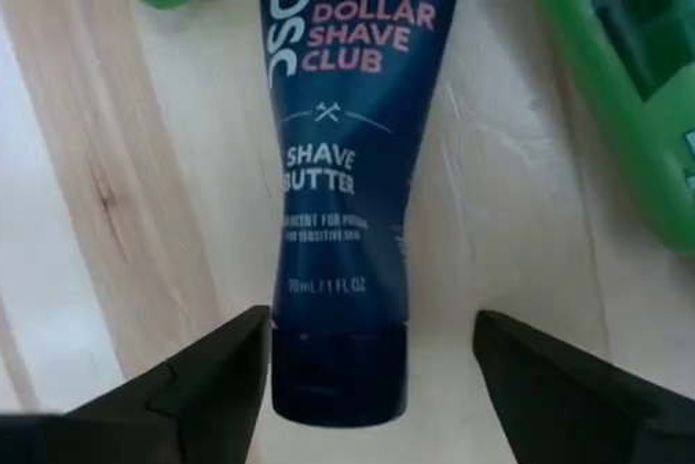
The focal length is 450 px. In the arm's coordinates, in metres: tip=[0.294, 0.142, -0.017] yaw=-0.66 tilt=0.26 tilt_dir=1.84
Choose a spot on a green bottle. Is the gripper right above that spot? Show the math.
Green bottle: pixel (677, 124)
Where the gripper would land: (377, 325)
Offset right in the image ≈ 0.048 m
Offset up in the image ≈ 0.045 m
Image right, in the arm's axes = (cos(yaw), sin(yaw)) = (cos(-0.66), sin(-0.66)) = (0.790, -0.613)
Image up, in the arm's axes = (-sin(yaw), cos(yaw)) = (0.613, 0.790)
Move = offset right × image right + offset up × image up = 0.048 × (0.790, -0.613) + 0.045 × (0.613, 0.790) = (0.066, 0.006) m
Goal = tip + move = (0.294, 0.142) + (0.066, 0.006) = (0.360, 0.148) m
Length of the move = √(0.066² + 0.006²) = 0.066 m
Lined up (within 0.02 m)? 0.066 ≥ 0.02, so no
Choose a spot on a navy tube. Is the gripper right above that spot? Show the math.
Navy tube: pixel (347, 207)
Where the gripper would land: (377, 325)
Offset right in the image ≈ -0.003 m
Offset up in the image ≈ 0.031 m
Image right, in the arm's axes = (cos(yaw), sin(yaw)) = (cos(-0.66), sin(-0.66)) = (0.790, -0.613)
Image up, in the arm's axes = (-sin(yaw), cos(yaw)) = (0.613, 0.790)
Move = offset right × image right + offset up × image up = -0.003 × (0.790, -0.613) + 0.031 × (0.613, 0.790) = (0.017, 0.026) m
Goal = tip + move = (0.294, 0.142) + (0.017, 0.026) = (0.311, 0.168) m
Length of the move = √(0.017² + 0.026²) = 0.031 m
Lined up (within 0.02 m)? 0.031 ≥ 0.02, so no
